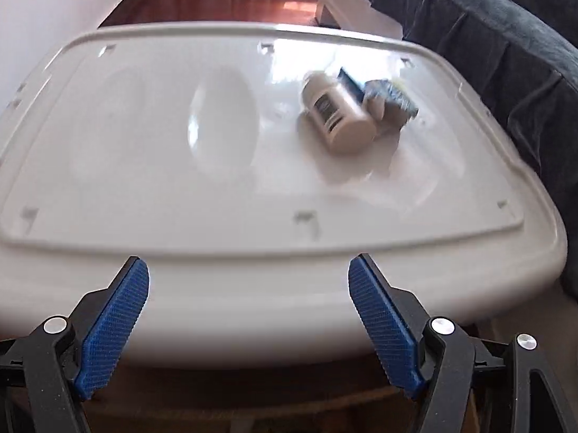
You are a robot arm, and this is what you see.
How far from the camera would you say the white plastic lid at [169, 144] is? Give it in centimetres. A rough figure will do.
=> 29cm
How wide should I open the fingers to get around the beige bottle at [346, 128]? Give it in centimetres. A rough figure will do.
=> 4cm
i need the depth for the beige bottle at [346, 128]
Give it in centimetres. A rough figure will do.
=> 27cm
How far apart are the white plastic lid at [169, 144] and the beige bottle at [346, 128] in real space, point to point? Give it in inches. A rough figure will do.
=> 6in
